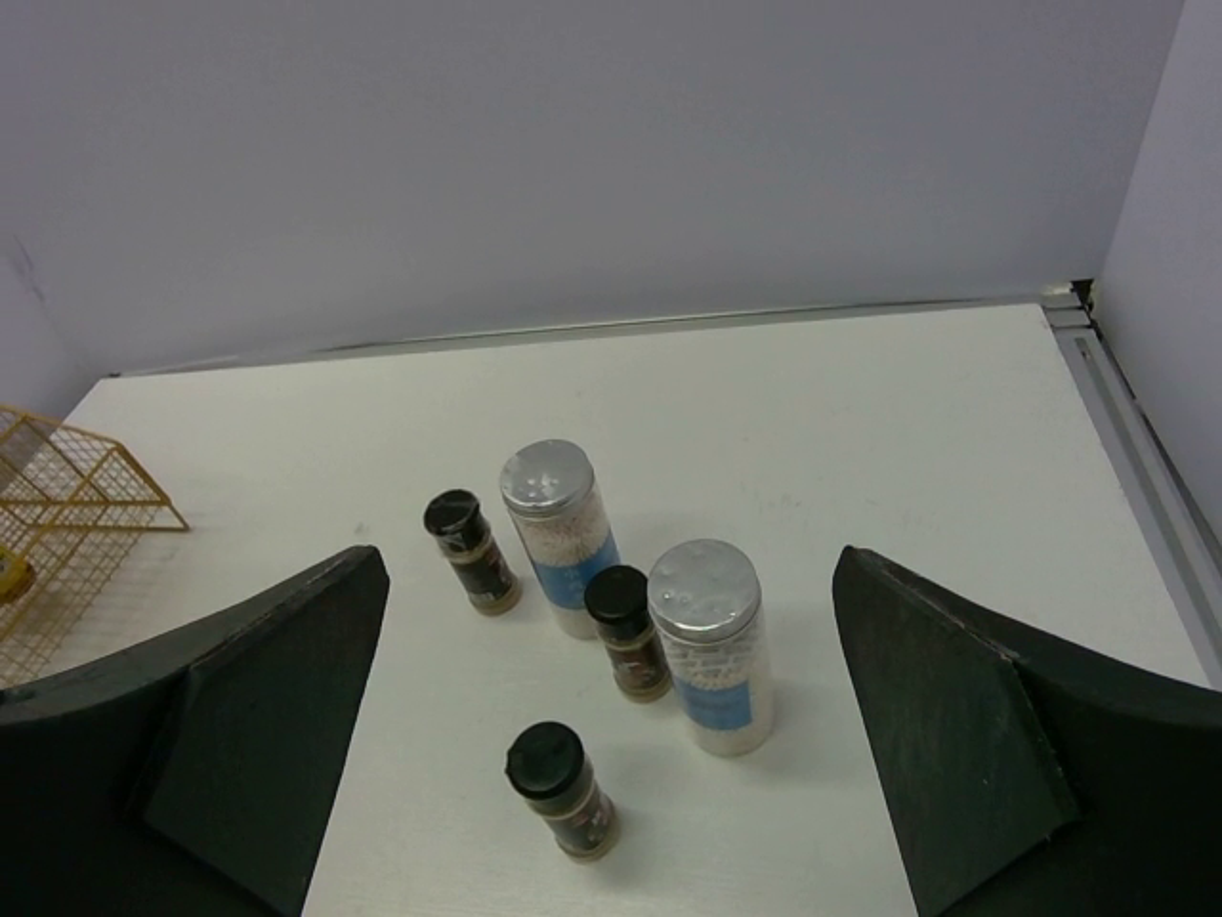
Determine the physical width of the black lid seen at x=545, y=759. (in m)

I'd say 0.040 meters.

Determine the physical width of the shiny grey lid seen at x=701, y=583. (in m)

I'd say 0.056 meters.

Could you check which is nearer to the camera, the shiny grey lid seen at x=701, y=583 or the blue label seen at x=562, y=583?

the shiny grey lid

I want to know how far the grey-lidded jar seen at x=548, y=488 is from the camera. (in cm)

About 45.3 centimeters from the camera.

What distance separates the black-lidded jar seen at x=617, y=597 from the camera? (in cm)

I'd say 44.1 centimeters.

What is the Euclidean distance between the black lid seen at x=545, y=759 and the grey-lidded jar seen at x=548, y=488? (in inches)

Approximately 6.0 inches.

